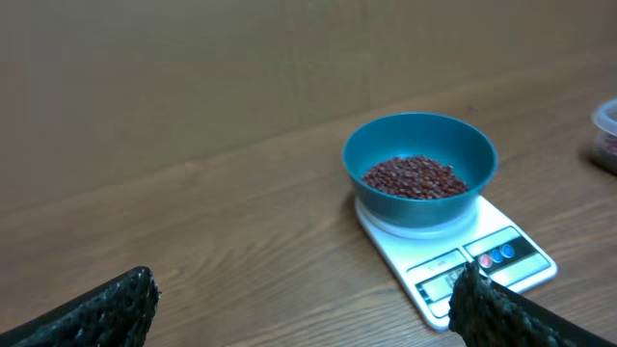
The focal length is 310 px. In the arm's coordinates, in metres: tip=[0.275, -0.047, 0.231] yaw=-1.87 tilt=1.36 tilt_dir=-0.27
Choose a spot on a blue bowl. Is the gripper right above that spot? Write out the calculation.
Blue bowl: at (410, 134)
Where the gripper would land: below the picture
Offset right in the picture ~ 0.118 m
Offset up in the picture ~ 0.319 m
Picture right, in the arm's axes = (cos(yaw), sin(yaw)) = (cos(-1.87), sin(-1.87)) = (-0.295, -0.956)
Picture up, in the arm's axes = (-sin(yaw), cos(yaw)) = (0.956, -0.295)
Move = offset right * picture right + offset up * picture up = 0.118 * (-0.295, -0.956) + 0.319 * (0.956, -0.295) = (0.270, -0.207) m
New position = tip + move = (0.275, -0.047) + (0.270, -0.207) = (0.545, -0.254) m
Length of the move = sqrt(0.270**2 + (-0.207)**2) = 0.340 m
Lined up (within 0.02 m)? 0.340 >= 0.02, so no
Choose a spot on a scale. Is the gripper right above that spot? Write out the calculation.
Scale: at (427, 253)
Where the gripper would land: below the picture
Offset right in the picture ~ 0.102 m
Offset up in the picture ~ 0.163 m
Picture right, in the arm's axes = (cos(yaw), sin(yaw)) = (cos(-1.87), sin(-1.87)) = (-0.295, -0.956)
Picture up, in the arm's axes = (-sin(yaw), cos(yaw)) = (0.956, -0.295)
Move = offset right * picture right + offset up * picture up = 0.102 * (-0.295, -0.956) + 0.163 * (0.956, -0.295) = (0.126, -0.146) m
New position = tip + move = (0.275, -0.047) + (0.126, -0.146) = (0.401, -0.193) m
Length of the move = sqrt(0.126**2 + (-0.146)**2) = 0.193 m
Lined up (within 0.02 m)? 0.193 >= 0.02, so no
